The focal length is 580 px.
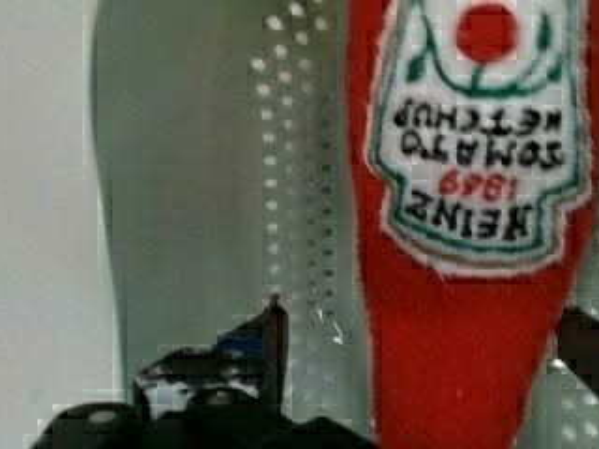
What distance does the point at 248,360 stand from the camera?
121mm

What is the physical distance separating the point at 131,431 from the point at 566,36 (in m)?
0.121

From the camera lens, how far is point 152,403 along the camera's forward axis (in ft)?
0.364

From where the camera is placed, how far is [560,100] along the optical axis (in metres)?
0.133

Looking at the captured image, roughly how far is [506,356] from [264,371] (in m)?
0.072

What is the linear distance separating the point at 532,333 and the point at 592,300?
41mm

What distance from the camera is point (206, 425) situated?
0.317 ft

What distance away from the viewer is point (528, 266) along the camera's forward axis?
0.479 feet

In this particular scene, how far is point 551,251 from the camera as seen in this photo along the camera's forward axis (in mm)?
144

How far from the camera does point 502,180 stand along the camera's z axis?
0.458 ft

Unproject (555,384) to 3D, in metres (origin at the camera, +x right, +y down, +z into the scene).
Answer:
(0.082, 0.052, 0.186)

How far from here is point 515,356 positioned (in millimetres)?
153

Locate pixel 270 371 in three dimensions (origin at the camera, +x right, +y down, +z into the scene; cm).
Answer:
(-0.6, 3.0, 11.9)

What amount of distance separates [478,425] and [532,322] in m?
0.032

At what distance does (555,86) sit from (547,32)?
0.040ft

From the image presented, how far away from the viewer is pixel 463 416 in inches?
6.17

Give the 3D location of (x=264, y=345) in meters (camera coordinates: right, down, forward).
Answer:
(-0.008, 0.027, 0.129)
